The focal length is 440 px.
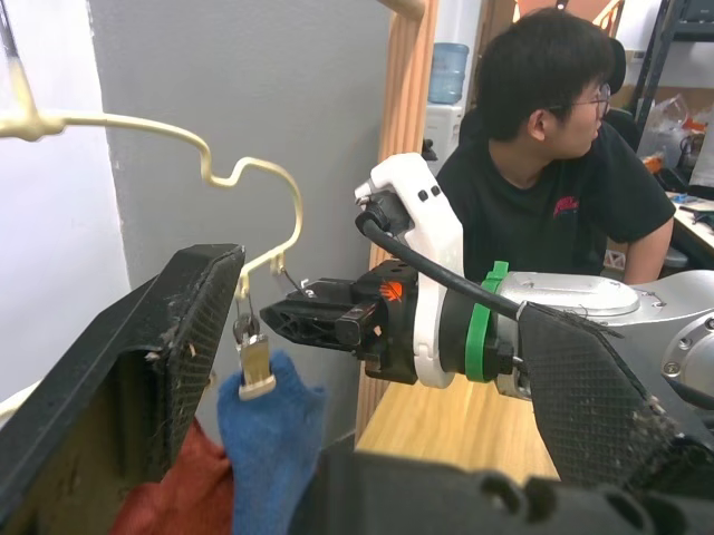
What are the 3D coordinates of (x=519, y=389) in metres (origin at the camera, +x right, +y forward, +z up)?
(0.080, 0.212, -0.060)

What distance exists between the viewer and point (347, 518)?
4.3cm

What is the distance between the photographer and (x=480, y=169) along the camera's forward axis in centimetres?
86.6

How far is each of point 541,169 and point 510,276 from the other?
697mm

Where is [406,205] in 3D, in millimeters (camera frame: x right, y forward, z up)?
(23, 196, 27)

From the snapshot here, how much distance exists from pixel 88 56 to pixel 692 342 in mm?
631

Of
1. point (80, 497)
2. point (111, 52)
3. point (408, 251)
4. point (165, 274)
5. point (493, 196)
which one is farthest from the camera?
point (493, 196)

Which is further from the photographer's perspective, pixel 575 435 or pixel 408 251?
pixel 408 251

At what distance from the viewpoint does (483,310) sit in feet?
0.676

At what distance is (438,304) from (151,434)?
0.159 m

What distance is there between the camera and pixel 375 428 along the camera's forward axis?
1.725 feet

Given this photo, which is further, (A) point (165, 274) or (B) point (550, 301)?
(B) point (550, 301)

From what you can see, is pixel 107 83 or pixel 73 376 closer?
pixel 73 376

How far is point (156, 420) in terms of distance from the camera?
0.065 m

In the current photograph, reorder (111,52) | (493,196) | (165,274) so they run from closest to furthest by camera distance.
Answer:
(165,274) → (111,52) → (493,196)

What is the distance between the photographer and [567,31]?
2.276ft

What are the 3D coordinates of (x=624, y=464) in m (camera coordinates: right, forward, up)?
(0.041, 0.067, -0.030)

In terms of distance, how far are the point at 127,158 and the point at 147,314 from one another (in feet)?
2.003

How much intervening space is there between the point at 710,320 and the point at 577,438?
0.574 feet

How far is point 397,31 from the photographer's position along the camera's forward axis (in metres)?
0.580

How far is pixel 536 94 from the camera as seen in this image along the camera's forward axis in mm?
729

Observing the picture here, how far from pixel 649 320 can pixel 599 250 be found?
81.3 cm

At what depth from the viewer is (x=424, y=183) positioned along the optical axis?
198 mm
